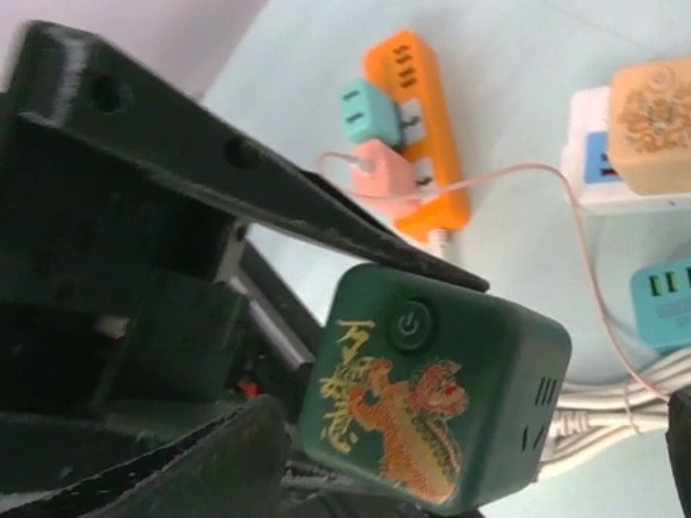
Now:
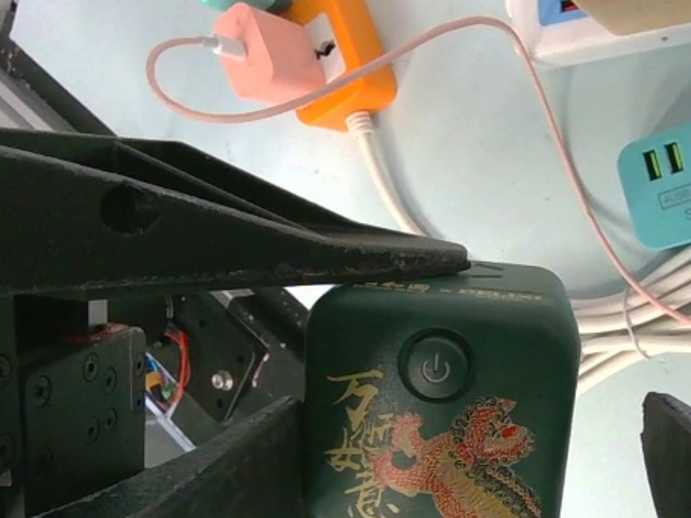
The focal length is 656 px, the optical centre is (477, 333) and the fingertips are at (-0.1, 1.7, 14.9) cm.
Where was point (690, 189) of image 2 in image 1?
[681, 304]
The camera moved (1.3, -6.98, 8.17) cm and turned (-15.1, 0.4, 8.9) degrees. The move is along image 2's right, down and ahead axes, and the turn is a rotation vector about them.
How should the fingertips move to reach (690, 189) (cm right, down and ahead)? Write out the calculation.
Same point in image 1: (681, 304)
Lens distortion: small
Corrected for the turn = (681, 304) rotated by (15.1, -0.4, -8.9) degrees = (666, 92)
Disparity in y = 92 - 189 = -97 px
Pixels from centre = 92 - 333 = -241 px
Depth = (focal length · move down - pixels from centre · move ahead) / disparity = (656 · (-6.98) - (-241) · 8.17) / (-97) = (-4578.88 - (-1968.97)) / (-97) = -2609.91 / (-97) = 26.9 cm
Right of the camera = (x - centre x) · depth / focal length = (690 - 477) · 26.9 / 656 = 8.7 cm
Down from the camera = (y - centre y) · depth / focal length = (189 - 333) · 26.9 / 656 = -5.9 cm
From the fingertips = (right, down, depth) - fingertips = (8.7, -5.9, 26.9) - (-0.1, 1.7, 14.9) = (8.8, -7.6, 12.0) cm
If I closed now, would that point be between the fingertips? no
